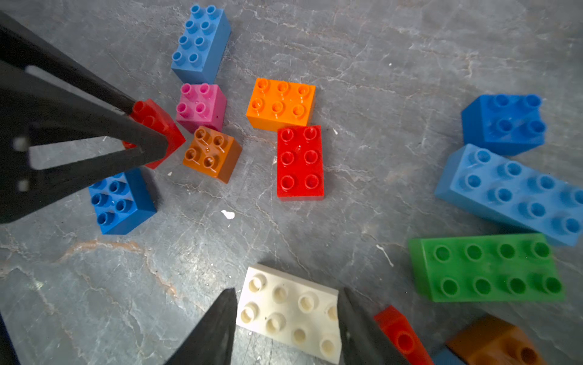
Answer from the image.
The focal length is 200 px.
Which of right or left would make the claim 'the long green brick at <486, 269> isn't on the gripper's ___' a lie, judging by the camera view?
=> right
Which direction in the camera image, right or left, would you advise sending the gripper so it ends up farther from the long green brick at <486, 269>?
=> left
